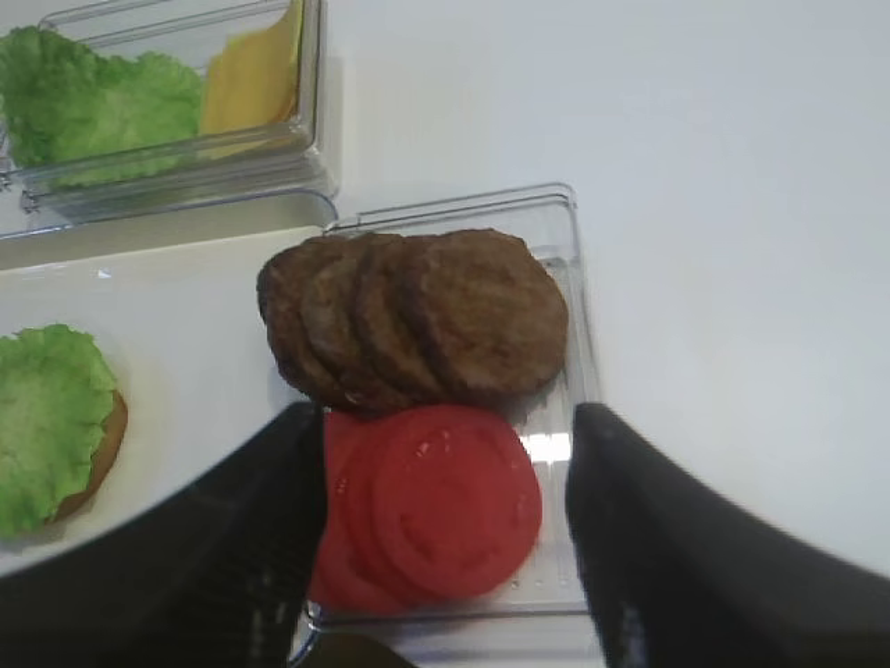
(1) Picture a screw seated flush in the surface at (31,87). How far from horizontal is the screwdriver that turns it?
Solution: 18 deg.
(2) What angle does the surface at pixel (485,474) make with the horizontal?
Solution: 41 deg.
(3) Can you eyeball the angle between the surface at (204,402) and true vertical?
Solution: 89 deg.
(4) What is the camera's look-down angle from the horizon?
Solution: 63 deg.
